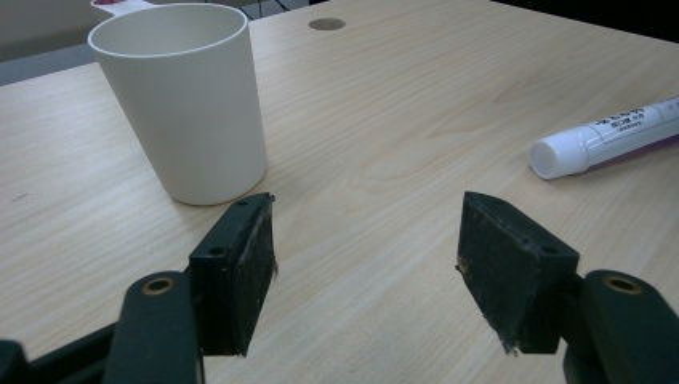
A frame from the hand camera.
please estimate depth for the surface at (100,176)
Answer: 9.4 inches.
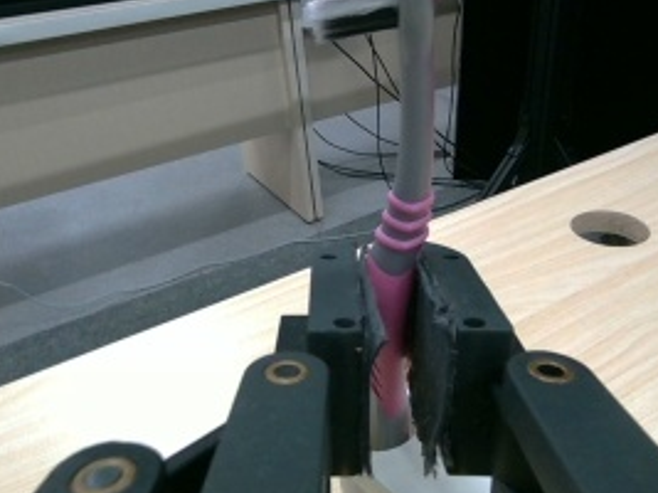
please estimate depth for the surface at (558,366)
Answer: 2.8 inches.
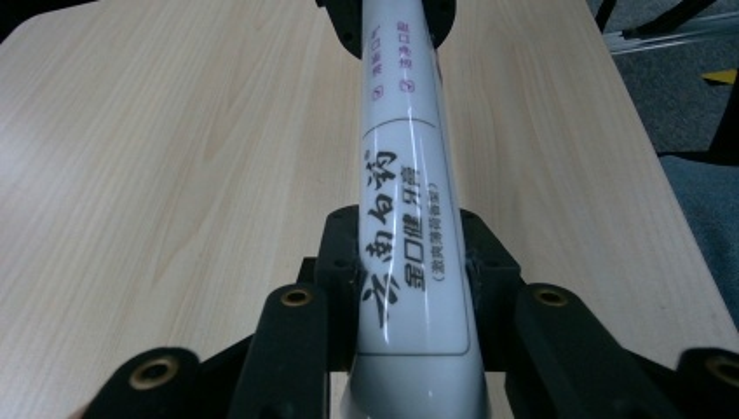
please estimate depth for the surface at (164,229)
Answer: 8.8 inches.
